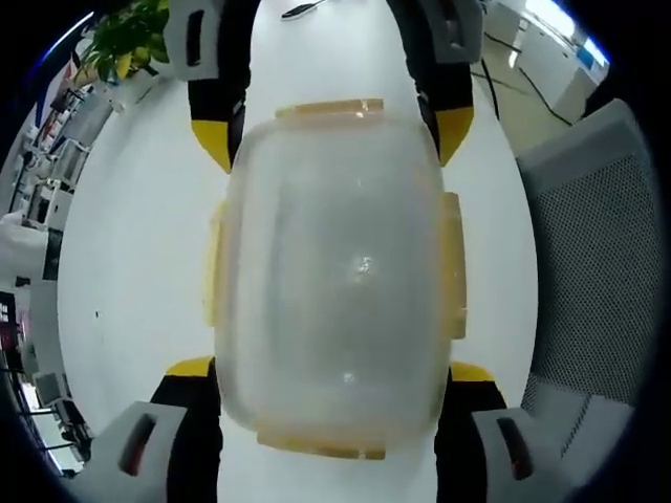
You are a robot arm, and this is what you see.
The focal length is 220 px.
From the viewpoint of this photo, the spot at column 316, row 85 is 8.1 in away.
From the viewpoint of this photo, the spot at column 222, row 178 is 7.9 in away.
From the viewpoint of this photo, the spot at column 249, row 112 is 8.4 in away.
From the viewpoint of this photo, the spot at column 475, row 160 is 6.3 in away.
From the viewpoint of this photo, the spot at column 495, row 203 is 5.9 in away.
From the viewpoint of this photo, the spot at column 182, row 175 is 8.5 in away.
